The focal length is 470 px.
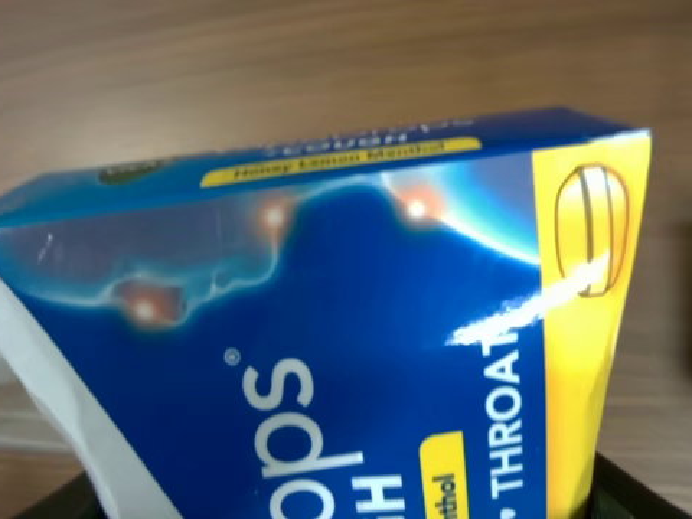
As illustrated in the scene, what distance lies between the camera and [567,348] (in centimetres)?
5.9

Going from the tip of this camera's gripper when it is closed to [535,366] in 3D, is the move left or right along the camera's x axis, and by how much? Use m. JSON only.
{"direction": "right", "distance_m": 0.021}

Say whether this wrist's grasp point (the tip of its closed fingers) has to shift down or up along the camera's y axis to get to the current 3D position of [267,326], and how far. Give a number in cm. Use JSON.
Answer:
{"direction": "up", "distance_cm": 2.6}

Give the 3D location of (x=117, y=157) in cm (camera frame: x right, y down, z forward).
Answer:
(-17.2, -7.7, 36.0)

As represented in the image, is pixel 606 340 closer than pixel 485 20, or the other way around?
pixel 606 340

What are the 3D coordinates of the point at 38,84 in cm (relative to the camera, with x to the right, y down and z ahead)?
(-24.6, -14.0, 38.2)

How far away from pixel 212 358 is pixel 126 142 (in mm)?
348

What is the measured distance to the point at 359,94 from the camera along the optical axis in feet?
1.047

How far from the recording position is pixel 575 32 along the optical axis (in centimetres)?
28.9

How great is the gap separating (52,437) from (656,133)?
1.541 feet

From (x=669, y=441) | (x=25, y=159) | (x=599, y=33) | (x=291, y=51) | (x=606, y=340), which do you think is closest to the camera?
(x=606, y=340)

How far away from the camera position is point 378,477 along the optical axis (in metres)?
0.064

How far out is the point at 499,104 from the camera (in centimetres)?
29.7

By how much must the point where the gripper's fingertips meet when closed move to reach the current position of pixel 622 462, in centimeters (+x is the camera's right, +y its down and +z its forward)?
(16.1, 8.7, 17.5)

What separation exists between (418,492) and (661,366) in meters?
0.272

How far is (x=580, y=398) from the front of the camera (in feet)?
0.202

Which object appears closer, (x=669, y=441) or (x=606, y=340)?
(x=606, y=340)

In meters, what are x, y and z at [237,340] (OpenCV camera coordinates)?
(-0.014, 0.010, 0.060)

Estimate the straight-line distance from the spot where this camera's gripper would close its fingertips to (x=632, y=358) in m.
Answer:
0.245

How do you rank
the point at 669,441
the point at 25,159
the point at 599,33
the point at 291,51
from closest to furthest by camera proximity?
the point at 669,441, the point at 599,33, the point at 291,51, the point at 25,159

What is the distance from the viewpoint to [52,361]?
0.062 meters

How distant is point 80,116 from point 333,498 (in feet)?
1.298

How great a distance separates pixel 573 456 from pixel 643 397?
25.9 cm

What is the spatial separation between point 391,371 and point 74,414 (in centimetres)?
4.3

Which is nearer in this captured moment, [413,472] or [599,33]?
[413,472]

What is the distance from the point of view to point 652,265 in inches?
10.69

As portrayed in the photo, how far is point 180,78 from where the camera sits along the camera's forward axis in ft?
1.155
